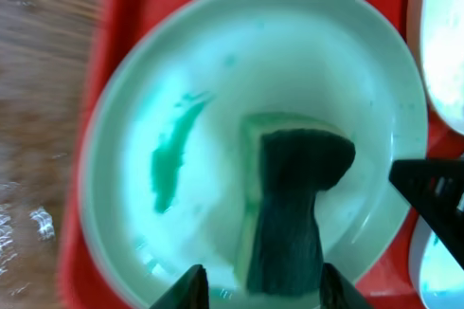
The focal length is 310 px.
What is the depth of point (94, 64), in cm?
12.4
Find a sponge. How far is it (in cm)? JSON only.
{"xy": [298, 152], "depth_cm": 14.3}
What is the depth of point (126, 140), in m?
0.137
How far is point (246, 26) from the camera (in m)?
0.139
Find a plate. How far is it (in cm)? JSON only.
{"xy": [307, 57], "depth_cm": 15.7}
